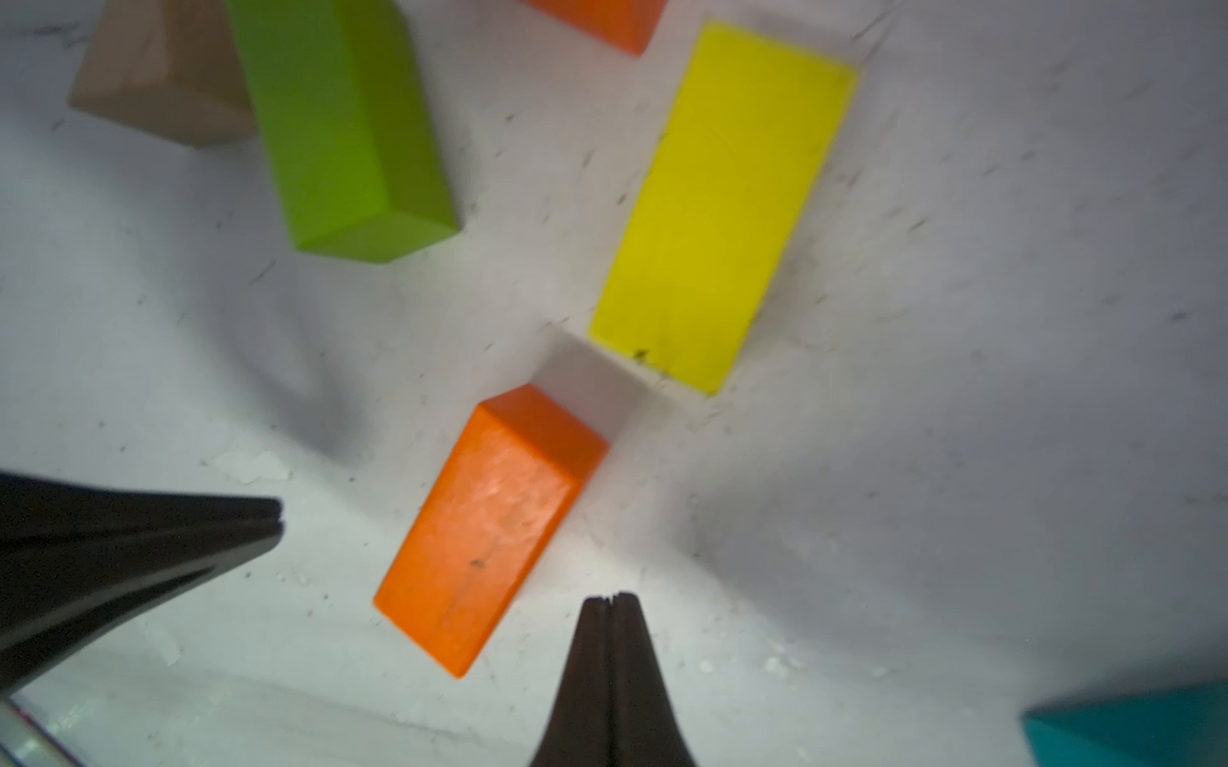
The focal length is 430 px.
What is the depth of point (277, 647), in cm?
16.0
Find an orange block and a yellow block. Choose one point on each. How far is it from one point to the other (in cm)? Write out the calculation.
Orange block: at (526, 456), depth: about 9.5 cm
Yellow block: at (765, 97), depth: about 8.2 cm
Difference in the image plane: about 8.2 cm
Depth difference = 9.5 - 8.2 = 1.3 cm
Distance = sqrt(difference in the image plane^2 + depth difference^2) = sqrt(8.2^2 + 1.3^2) = 8.3 cm
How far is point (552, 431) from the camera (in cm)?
10.7
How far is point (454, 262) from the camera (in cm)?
12.5
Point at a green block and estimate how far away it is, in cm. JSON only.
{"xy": [326, 54], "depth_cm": 9.6}
